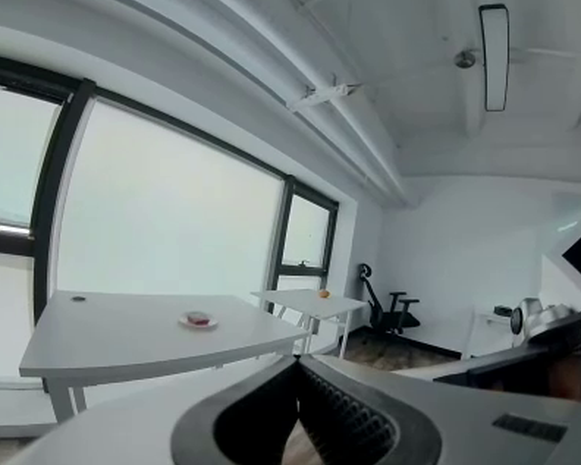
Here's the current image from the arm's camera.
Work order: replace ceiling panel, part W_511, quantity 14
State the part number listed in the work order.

The part number listed is W_511.

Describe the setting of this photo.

It is a bright, white-walled office-like room with white tables and large windows.

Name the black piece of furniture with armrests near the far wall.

An office chair

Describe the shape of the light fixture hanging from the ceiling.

A long, narrow rectangle

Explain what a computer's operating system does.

An operating system manages the computer's hardware and lets other programs run on it.

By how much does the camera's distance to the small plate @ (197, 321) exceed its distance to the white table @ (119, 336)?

215 mm.

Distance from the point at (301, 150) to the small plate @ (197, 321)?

1396 mm.

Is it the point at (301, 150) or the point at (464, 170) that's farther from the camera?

The point at (464, 170).

